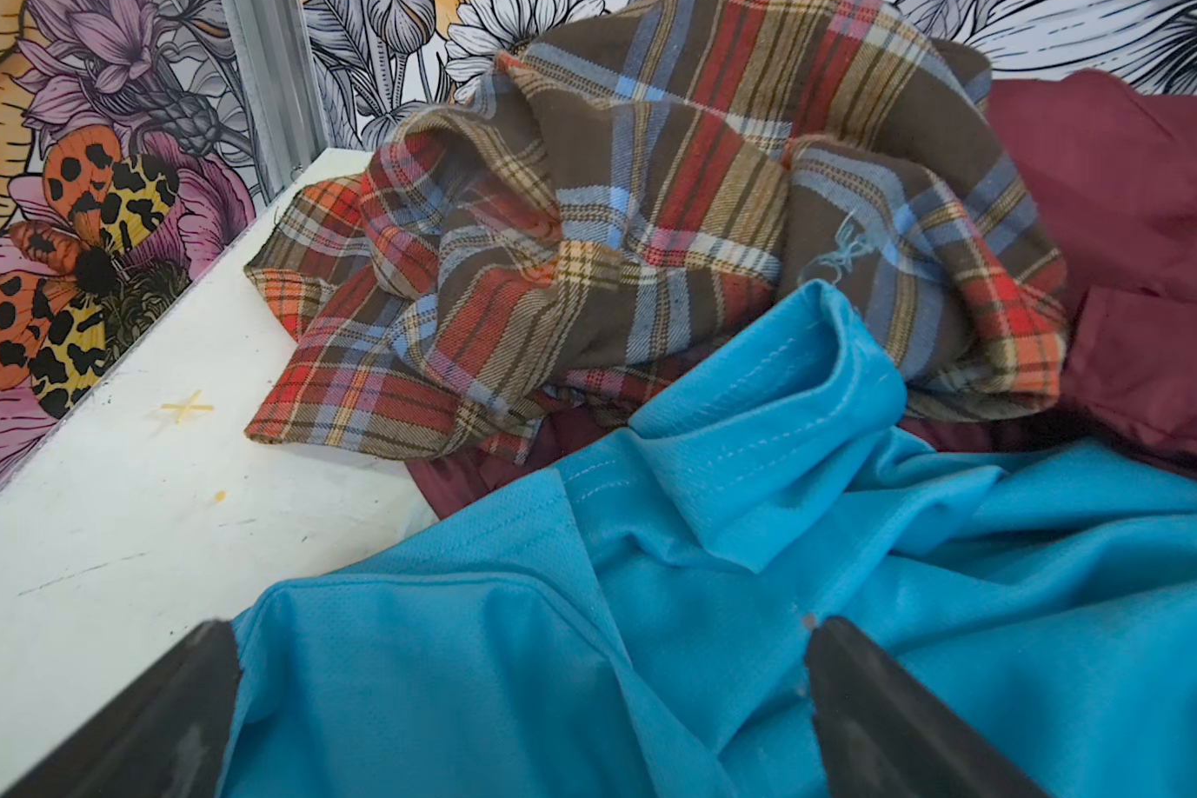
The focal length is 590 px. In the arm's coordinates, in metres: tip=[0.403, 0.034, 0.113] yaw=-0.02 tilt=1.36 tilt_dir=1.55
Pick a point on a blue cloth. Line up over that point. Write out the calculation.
Blue cloth: at (1066, 634)
Spot straight below the gripper: (518, 794)
Offset right in the picture ~ 0.129 m
Offset up in the picture ~ 0.022 m
Picture right, in the arm's axes = (cos(yaw), sin(yaw)) = (cos(-0.02), sin(-0.02)) = (1.000, -0.020)
Picture up, in the arm's axes = (-sin(yaw), cos(yaw)) = (0.020, 1.000)
Move = offset right * picture right + offset up * picture up = 0.129 * (1.000, -0.020) + 0.022 * (0.020, 1.000) = (0.129, 0.019) m
Goal = tip + move = (0.403, 0.034) + (0.129, 0.019) = (0.532, 0.053) m
Distance to move = sqrt(0.129**2 + 0.019**2) = 0.130 m
Lined up before the move (within 0.02 m)? 0.130 >= 0.02, so no
